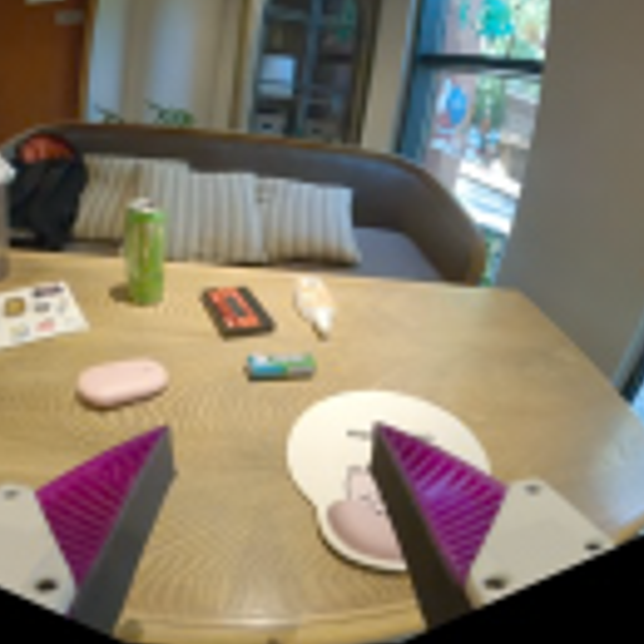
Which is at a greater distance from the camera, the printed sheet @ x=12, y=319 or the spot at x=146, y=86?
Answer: The spot at x=146, y=86.
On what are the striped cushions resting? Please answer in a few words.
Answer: On the sofa
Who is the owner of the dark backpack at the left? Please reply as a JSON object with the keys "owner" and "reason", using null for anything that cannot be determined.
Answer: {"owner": null, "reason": "The photo does not show who owns the backpack."}
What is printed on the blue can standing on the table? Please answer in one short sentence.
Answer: The can standing on the table is green rather than blue, and its print is too blurred to read.
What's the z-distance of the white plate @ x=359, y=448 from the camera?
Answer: About 452 millimetres.
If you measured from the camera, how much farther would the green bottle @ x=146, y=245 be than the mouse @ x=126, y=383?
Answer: Around 124 millimetres, I think.
